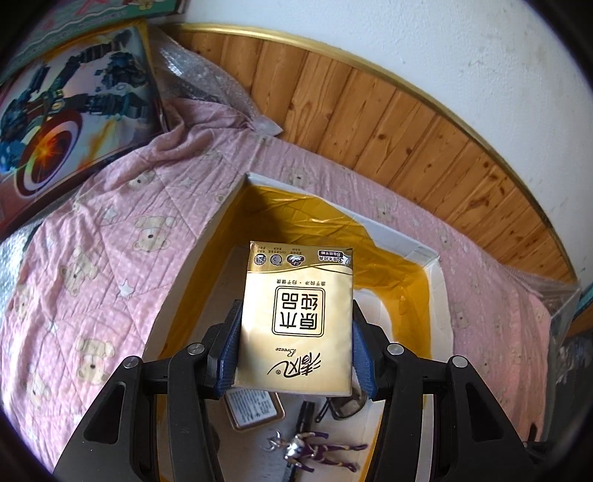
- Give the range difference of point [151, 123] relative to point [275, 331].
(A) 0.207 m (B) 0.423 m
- (A) 0.207 m
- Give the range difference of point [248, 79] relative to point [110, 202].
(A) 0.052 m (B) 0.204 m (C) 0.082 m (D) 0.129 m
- (D) 0.129 m
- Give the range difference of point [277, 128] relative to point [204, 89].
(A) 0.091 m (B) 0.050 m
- (A) 0.091 m
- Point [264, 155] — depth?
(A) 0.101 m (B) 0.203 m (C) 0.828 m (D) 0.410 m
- (D) 0.410 m
